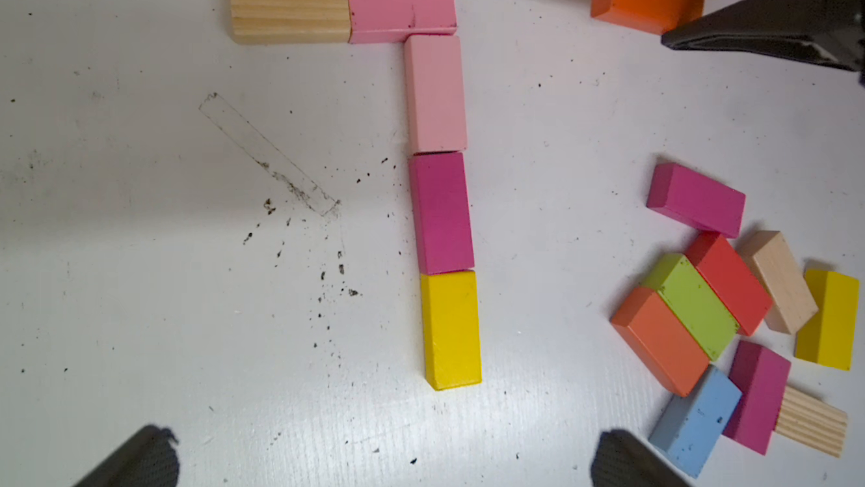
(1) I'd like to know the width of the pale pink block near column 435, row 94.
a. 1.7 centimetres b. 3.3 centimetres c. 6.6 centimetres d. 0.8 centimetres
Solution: b
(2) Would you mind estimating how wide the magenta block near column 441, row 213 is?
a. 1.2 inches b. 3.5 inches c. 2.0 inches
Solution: a
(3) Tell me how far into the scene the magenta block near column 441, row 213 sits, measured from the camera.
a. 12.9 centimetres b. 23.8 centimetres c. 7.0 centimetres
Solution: b
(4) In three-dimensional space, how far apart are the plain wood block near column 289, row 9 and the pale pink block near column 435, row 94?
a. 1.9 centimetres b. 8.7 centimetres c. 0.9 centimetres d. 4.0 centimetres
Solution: b
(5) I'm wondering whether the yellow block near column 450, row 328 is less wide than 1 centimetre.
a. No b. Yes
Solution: a
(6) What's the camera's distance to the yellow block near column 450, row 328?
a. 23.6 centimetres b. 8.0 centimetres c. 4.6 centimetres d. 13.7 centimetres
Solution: a
